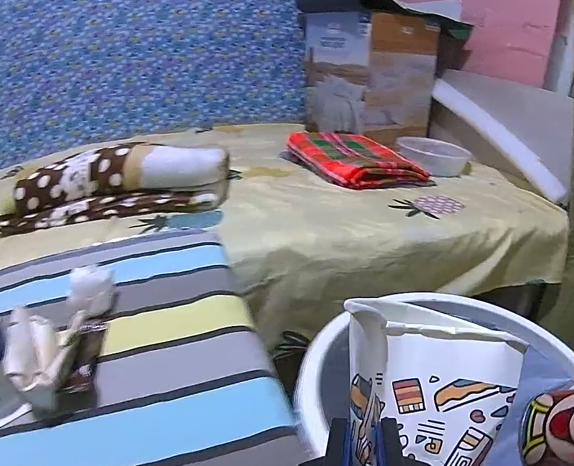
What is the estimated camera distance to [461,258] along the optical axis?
2.263 ft

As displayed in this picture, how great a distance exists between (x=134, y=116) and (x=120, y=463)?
1.334m

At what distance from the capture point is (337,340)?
274 mm

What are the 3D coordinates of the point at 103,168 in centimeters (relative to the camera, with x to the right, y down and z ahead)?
(-36.3, -14.5, 69.1)

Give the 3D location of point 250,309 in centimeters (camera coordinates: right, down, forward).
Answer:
(-5.7, 11.5, 57.9)

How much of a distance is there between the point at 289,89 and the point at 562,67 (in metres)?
0.992

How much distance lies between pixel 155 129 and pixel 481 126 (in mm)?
1114

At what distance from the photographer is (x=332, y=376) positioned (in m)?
0.268

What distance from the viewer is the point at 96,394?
0.224 m

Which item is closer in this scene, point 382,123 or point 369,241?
point 369,241

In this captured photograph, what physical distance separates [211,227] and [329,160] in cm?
38.8

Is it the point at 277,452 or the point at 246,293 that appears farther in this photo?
the point at 246,293

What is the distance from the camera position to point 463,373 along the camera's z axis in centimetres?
10.6

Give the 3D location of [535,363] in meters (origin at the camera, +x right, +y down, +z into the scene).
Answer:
(0.217, 0.107, 0.271)

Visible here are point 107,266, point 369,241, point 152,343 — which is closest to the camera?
point 152,343

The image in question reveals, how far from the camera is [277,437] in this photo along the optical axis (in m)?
0.198

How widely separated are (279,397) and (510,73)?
1270 mm

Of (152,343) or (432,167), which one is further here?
(432,167)

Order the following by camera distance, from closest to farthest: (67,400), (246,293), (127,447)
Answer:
(127,447)
(67,400)
(246,293)

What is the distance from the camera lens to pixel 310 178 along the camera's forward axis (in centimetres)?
90.7

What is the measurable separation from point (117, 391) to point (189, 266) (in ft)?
0.543

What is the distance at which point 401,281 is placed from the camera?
655 millimetres

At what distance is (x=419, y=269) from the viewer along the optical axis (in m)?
0.660
